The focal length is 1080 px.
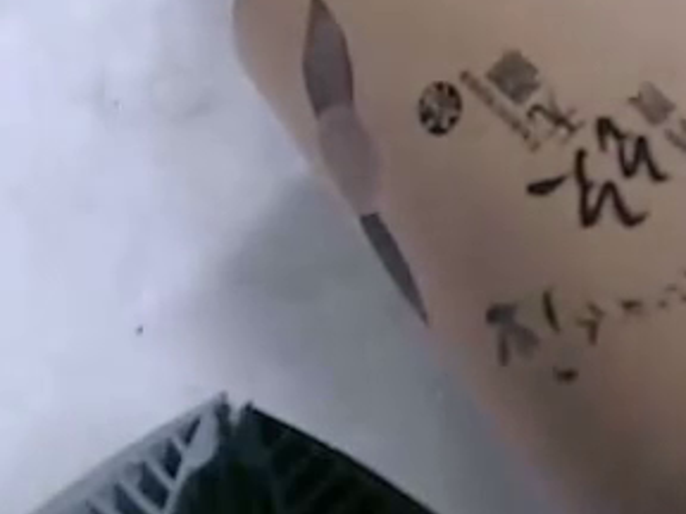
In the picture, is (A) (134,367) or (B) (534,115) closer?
(B) (534,115)

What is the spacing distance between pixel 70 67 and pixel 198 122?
23 millimetres

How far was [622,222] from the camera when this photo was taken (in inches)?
3.54

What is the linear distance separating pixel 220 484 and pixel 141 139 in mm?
60

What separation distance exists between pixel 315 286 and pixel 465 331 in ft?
0.165

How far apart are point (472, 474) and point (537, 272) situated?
56mm

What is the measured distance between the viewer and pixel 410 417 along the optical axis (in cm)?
14.6

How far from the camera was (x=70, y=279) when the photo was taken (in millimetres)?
155

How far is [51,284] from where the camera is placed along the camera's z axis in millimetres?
155

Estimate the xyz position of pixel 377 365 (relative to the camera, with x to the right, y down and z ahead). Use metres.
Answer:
(0.005, 0.015, 0.148)

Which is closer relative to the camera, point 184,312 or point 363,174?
point 363,174

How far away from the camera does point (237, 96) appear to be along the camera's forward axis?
15.8 cm

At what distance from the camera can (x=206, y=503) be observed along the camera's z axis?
0.116m

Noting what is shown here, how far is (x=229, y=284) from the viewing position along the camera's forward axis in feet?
0.501

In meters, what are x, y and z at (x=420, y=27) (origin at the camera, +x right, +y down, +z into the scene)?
(0.007, -0.022, 0.104)

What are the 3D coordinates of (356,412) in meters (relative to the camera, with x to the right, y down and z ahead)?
(0.002, 0.021, 0.147)

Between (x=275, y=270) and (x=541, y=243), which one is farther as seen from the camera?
(x=275, y=270)

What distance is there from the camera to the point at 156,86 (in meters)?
0.160

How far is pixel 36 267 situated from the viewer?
15.6cm

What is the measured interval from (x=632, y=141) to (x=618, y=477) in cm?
2.7
